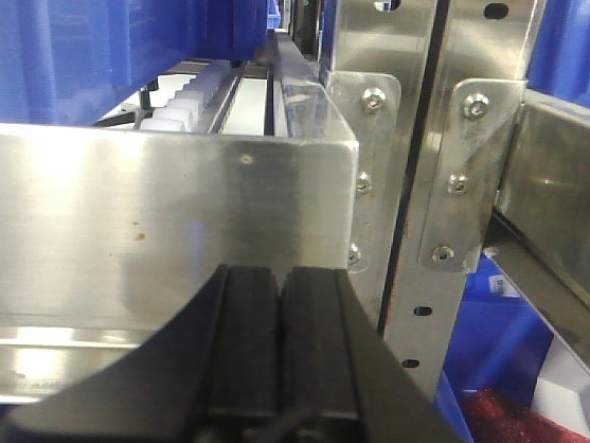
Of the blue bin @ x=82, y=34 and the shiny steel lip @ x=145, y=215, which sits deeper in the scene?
the blue bin
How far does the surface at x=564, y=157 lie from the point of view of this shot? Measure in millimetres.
roughly 283 millimetres
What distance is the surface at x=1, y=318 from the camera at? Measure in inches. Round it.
roughly 7 inches
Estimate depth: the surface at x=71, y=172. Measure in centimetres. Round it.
roughly 16 centimetres
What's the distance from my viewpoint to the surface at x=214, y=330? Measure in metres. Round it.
roughly 0.08 metres
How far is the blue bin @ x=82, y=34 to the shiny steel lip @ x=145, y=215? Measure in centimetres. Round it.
roughly 11 centimetres
